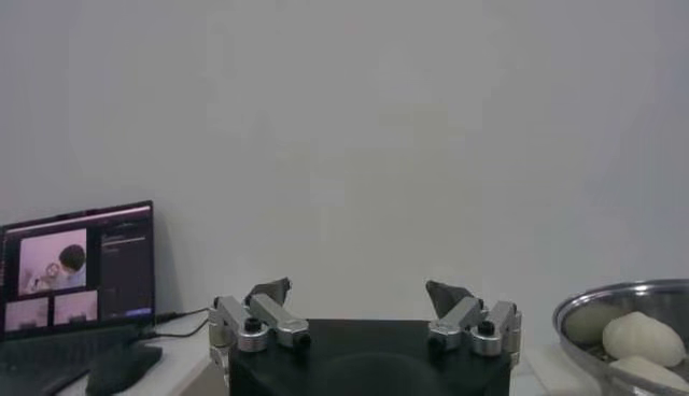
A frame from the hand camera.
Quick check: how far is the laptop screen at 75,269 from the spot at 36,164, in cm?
27.0 centimetres

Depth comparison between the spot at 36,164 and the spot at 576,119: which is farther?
the spot at 36,164

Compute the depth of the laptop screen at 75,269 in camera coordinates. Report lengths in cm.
71.7 centimetres

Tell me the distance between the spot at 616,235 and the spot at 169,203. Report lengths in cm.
88.8 centimetres

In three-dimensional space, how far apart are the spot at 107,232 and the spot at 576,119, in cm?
95.5 centimetres

